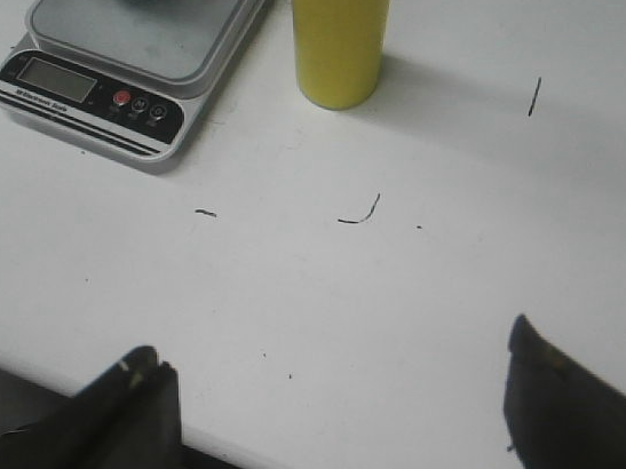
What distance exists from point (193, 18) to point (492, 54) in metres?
0.232

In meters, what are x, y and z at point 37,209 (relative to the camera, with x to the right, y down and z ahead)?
(-0.189, -0.017, 0.394)

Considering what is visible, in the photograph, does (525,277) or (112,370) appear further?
(525,277)

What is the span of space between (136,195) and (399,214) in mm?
185

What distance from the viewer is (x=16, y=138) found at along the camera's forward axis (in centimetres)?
41.5

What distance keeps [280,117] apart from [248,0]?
0.088 m

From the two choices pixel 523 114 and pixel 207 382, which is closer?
pixel 207 382

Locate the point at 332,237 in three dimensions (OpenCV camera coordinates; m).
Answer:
(0.013, 0.002, 0.387)

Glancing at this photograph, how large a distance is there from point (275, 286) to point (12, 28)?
0.302 metres

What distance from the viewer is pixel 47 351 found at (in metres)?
0.357

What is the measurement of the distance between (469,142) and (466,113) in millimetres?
25

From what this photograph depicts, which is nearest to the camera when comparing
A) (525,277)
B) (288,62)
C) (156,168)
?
(525,277)

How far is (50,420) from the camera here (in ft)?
0.281

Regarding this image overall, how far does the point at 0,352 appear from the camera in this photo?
357 mm

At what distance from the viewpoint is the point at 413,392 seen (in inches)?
13.68

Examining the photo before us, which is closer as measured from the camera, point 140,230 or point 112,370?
point 112,370

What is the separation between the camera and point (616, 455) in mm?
74

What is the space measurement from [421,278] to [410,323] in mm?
32

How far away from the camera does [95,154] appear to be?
1.347ft

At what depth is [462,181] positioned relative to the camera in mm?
404

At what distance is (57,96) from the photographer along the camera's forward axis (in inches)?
15.91

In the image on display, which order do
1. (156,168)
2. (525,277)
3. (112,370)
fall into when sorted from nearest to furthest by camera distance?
(112,370), (525,277), (156,168)

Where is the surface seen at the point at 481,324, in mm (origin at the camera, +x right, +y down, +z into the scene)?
(109, 58, 364)
